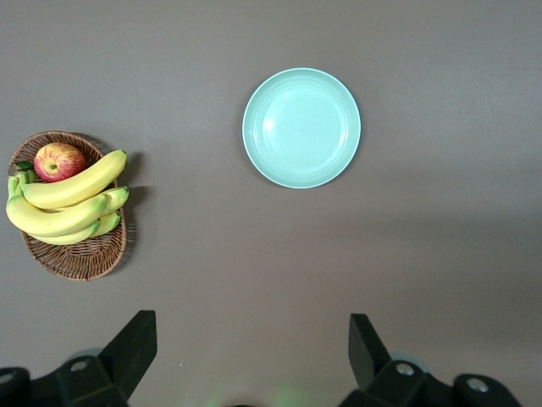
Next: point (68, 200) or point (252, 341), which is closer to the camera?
point (68, 200)
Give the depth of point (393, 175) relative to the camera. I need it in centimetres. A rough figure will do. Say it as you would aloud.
fifty-eight centimetres
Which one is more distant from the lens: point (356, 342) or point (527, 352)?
point (527, 352)
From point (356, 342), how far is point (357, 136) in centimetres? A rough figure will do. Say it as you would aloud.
forty-seven centimetres
